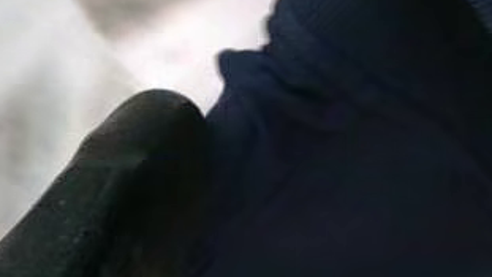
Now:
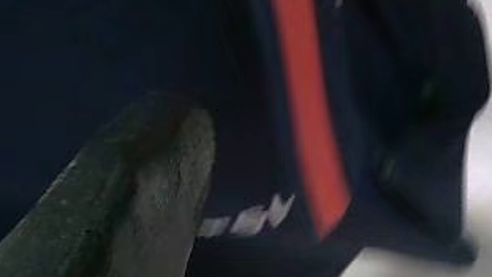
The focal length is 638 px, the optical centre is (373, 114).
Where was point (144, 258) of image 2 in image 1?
on the gripper
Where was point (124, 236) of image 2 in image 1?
on the gripper
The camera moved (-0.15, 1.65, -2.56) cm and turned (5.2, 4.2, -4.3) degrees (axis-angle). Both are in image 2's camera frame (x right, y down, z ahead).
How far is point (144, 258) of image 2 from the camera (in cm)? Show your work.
Match in image 1: it moves with the camera, so can't triangulate
Depth ~ 7.1 cm
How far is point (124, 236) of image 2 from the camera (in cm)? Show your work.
Match in image 1: it moves with the camera, so can't triangulate
Depth ~ 6.6 cm
